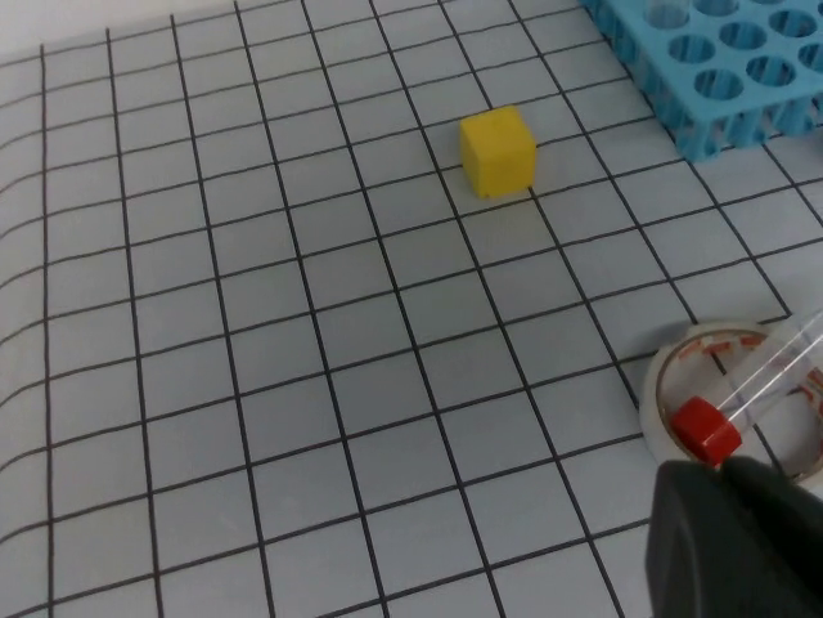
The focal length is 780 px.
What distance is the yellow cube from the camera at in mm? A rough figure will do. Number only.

457

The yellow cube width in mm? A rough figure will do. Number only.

47

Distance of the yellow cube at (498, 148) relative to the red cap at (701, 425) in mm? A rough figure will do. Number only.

194

